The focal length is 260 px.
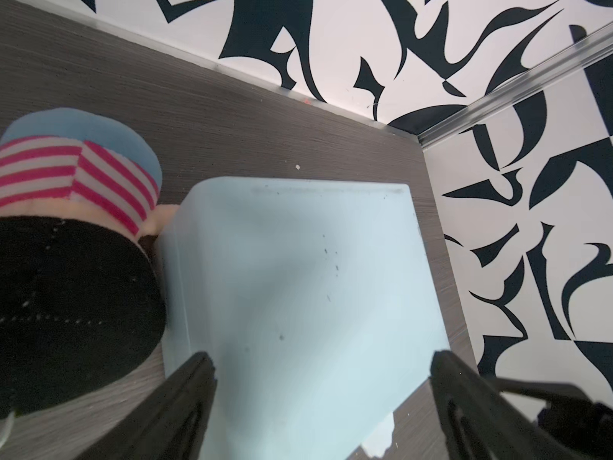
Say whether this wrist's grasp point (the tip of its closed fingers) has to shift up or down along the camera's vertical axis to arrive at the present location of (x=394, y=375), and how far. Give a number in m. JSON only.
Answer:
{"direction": "down", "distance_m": 0.031}

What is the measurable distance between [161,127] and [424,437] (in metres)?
0.539

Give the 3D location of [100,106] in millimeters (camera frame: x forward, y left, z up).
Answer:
(244, 191, 108)

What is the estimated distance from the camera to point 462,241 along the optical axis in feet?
2.077

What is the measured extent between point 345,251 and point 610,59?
659mm

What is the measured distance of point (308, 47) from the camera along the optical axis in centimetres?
36.3

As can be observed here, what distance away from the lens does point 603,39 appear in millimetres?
414

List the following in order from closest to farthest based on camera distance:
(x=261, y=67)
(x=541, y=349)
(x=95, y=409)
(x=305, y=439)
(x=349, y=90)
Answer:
(x=305, y=439) → (x=95, y=409) → (x=261, y=67) → (x=349, y=90) → (x=541, y=349)

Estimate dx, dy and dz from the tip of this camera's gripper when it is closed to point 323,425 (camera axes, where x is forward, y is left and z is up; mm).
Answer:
(17, -4, -32)

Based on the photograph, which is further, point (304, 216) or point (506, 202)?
point (506, 202)

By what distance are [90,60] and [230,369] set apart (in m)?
0.305

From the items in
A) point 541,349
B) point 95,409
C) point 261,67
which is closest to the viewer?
point 95,409

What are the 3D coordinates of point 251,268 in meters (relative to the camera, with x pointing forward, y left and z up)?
(0.109, 0.023, -0.015)

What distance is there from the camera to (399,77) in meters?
0.454

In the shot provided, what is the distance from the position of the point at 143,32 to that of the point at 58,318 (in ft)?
1.016

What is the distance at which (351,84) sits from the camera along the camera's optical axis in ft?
1.470

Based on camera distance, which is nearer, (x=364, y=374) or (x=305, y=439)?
(x=305, y=439)

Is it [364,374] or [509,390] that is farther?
[509,390]

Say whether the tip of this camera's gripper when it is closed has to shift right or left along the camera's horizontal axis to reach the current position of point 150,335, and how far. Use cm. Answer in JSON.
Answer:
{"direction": "left", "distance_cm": 9.4}

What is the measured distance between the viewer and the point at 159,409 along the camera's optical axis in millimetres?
71

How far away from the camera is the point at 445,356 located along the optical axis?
0.090 m

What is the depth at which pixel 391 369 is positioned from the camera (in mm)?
148

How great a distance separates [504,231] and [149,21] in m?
0.713

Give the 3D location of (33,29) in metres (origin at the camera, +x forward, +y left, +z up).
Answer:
(0.226, 0.235, 0.162)

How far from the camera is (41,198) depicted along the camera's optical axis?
0.150m

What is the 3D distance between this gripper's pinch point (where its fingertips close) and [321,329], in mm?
28

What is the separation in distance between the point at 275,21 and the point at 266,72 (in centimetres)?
7.4
